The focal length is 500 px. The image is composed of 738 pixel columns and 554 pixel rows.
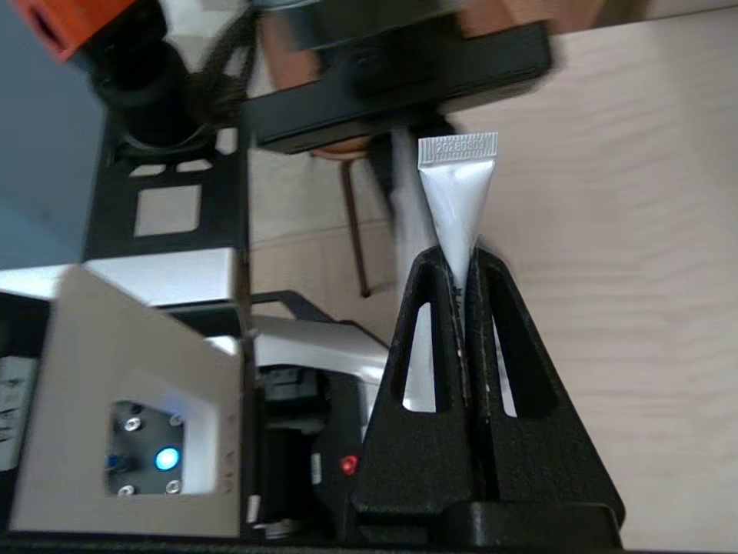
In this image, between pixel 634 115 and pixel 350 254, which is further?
pixel 350 254

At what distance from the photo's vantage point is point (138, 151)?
1.734 feet

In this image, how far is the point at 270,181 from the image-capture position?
4.354ft

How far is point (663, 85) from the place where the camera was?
30.3 cm

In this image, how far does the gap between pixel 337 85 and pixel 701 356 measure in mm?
219

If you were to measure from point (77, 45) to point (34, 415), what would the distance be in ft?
1.049

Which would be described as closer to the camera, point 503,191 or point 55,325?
point 55,325

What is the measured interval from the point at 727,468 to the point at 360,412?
0.608 meters

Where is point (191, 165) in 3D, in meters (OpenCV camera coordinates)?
(-0.184, -0.117, 0.533)

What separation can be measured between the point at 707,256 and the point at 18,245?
124.6cm

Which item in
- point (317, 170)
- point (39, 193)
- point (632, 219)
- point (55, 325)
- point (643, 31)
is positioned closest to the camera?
point (55, 325)

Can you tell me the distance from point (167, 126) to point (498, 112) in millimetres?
341

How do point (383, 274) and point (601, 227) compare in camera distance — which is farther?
point (383, 274)

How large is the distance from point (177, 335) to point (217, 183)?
23.2 cm

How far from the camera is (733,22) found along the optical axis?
1.030 ft

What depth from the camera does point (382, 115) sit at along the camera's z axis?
17.8 centimetres

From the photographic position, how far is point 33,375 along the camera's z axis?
0.200m

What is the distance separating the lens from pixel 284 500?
77.3 cm

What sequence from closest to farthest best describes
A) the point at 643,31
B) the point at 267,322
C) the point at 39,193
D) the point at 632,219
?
the point at 632,219 → the point at 643,31 → the point at 267,322 → the point at 39,193

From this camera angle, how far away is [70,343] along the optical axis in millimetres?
222

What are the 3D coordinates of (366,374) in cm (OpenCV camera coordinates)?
(-0.3, 15.5, 79.9)

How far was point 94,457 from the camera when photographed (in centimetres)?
23.0

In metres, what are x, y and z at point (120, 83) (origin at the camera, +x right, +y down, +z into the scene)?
(-0.219, -0.171, 0.456)
